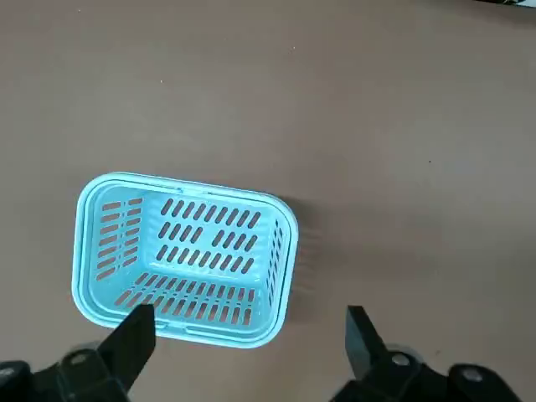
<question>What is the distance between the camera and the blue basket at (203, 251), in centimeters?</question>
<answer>65.1 centimeters.</answer>
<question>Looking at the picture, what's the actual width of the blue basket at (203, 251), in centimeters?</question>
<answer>31.9 centimeters.</answer>
